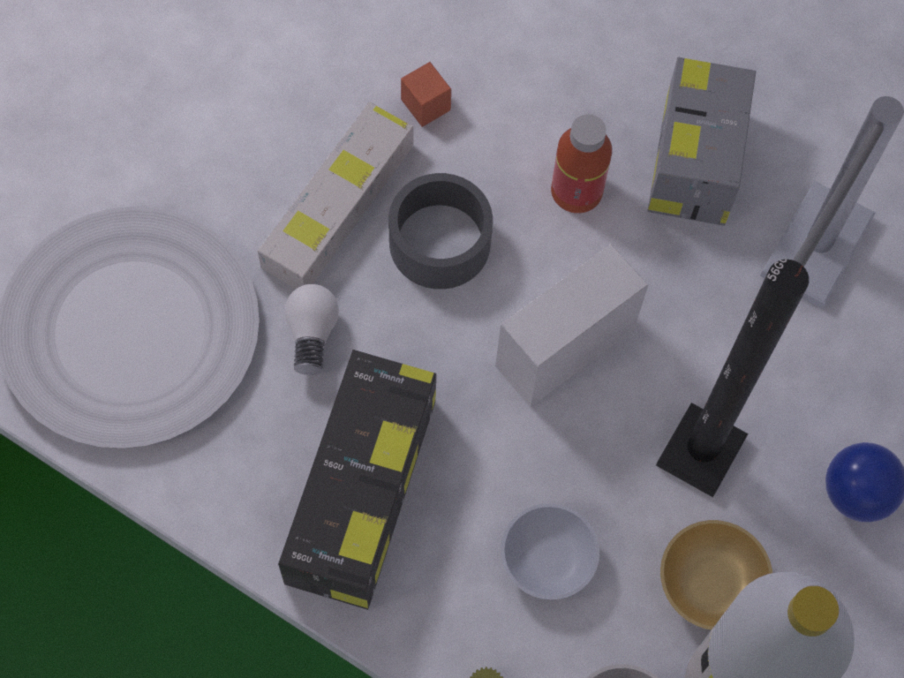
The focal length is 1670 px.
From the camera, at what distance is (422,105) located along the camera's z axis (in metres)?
1.520

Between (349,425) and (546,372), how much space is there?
0.557 ft

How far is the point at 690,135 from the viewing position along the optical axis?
1472mm

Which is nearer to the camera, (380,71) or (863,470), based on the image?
(863,470)

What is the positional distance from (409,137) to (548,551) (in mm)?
399

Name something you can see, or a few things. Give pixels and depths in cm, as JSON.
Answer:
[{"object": "block", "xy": [425, 94], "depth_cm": 152.4}, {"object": "box", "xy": [702, 141], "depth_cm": 147.0}]

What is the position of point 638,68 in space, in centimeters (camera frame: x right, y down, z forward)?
(17.7, -25.7, 158.6)

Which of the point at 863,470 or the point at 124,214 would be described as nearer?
the point at 863,470

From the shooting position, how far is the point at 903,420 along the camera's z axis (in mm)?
1457

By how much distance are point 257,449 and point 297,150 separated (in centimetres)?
29.2

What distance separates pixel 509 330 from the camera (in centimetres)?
137.6

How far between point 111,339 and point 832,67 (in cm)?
72.0

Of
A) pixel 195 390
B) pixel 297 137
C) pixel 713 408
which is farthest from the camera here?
pixel 297 137

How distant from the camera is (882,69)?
62.64 inches

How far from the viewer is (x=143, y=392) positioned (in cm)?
144.8

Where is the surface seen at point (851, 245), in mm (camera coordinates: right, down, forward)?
(359, -84, 1503)

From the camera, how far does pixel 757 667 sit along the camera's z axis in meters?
1.127

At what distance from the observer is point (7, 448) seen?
231.3 cm
